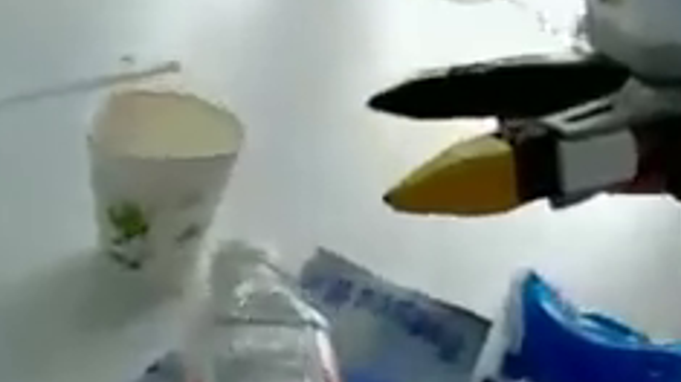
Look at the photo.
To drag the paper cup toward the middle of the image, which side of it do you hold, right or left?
Right.
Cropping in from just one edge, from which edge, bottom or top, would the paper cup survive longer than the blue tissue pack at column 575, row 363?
Bottom.
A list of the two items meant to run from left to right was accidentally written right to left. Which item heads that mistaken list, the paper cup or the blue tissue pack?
The blue tissue pack.
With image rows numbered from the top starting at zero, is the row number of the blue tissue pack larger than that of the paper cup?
Yes.
